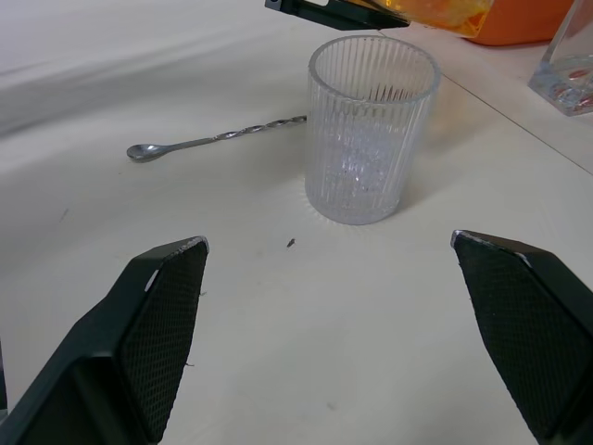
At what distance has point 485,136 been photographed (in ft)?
0.986

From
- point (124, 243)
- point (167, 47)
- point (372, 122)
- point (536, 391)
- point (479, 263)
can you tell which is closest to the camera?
point (536, 391)

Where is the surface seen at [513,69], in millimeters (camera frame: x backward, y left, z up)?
(-364, -220, 151)

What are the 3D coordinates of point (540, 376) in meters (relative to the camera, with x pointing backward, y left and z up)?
(-0.068, -0.046, -0.030)

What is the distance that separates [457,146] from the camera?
0.292m

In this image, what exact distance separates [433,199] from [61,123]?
0.992 ft

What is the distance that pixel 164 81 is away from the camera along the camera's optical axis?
0.338 m

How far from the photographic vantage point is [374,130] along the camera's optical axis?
18.4 centimetres

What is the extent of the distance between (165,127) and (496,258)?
10.95 inches

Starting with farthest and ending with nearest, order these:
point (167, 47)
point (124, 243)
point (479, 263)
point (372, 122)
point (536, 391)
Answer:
point (167, 47) > point (124, 243) > point (372, 122) > point (479, 263) > point (536, 391)

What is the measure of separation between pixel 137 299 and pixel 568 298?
0.251ft

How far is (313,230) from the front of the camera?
240 mm

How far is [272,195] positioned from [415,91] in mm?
114

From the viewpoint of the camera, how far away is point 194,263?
9.2cm

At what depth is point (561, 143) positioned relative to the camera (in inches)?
11.67

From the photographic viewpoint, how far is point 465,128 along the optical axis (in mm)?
307

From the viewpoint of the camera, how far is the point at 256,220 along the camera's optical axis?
24.4cm

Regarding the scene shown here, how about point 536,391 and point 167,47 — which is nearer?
point 536,391

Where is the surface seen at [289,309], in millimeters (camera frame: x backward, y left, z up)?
(-205, 4, -51)

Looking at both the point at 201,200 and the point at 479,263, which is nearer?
the point at 479,263

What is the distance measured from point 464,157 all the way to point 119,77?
0.318 metres

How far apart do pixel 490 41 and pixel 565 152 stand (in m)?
0.162

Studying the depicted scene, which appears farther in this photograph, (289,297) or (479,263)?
(289,297)
